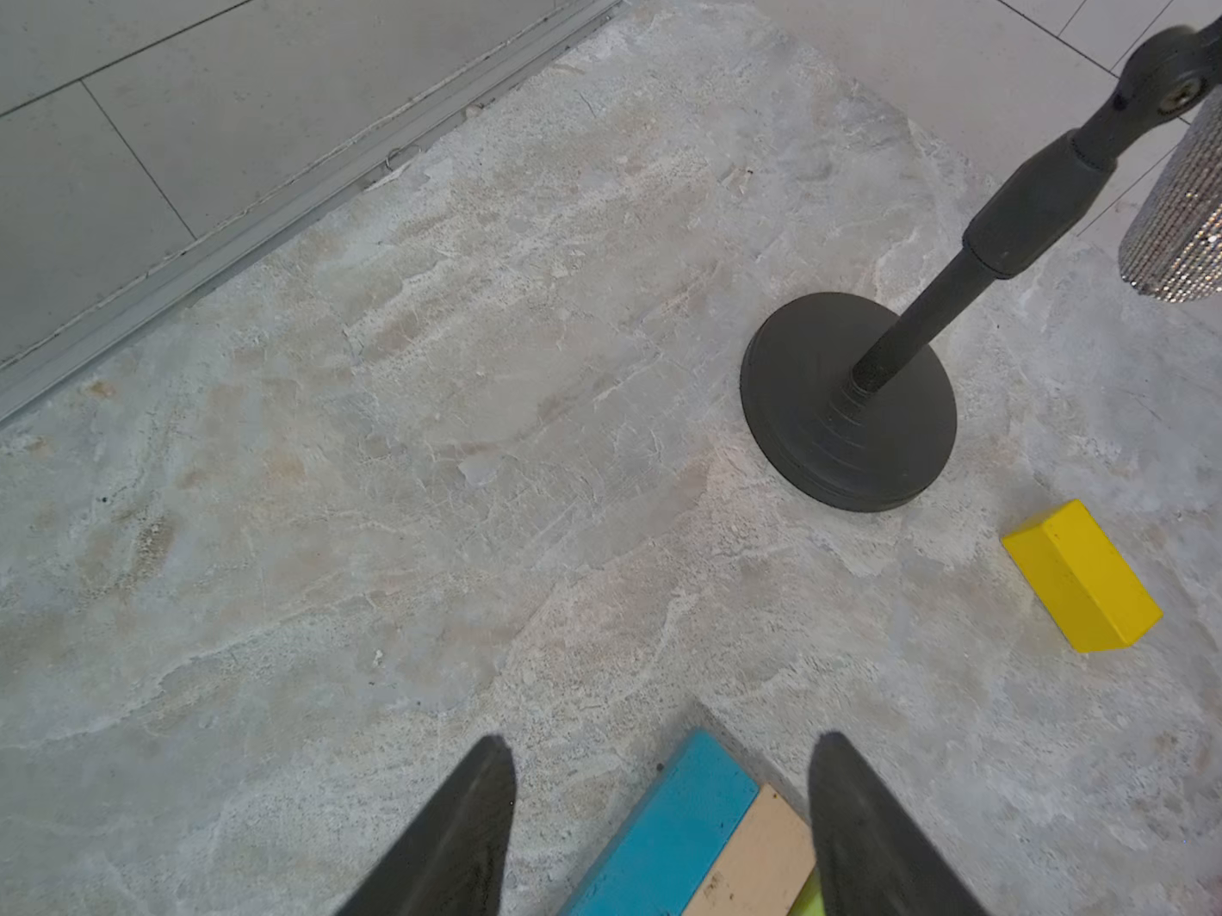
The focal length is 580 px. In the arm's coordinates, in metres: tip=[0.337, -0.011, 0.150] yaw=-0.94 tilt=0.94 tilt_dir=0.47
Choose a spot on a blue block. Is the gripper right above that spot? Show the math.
Blue block: at (645, 878)
Where the gripper would land: (585, 738)
Offset right in the picture ~ 0.022 m
Offset up in the picture ~ -0.040 m
Picture right, in the arm's axes = (cos(yaw), sin(yaw)) = (cos(-0.94), sin(-0.94)) = (0.590, -0.808)
Picture up, in the arm's axes = (-sin(yaw), cos(yaw)) = (0.808, 0.590)
Move = offset right * picture right + offset up * picture up = 0.022 * (0.590, -0.808) + (-0.040) * (0.808, 0.590) = (-0.019, -0.041) m
New position = tip + move = (0.337, -0.011) + (-0.019, -0.041) = (0.318, -0.052) m
Length of the move = sqrt((-0.019)**2 + (-0.041)**2) = 0.045 m
Lined up (within 0.02 m)? 0.045 >= 0.02, so no
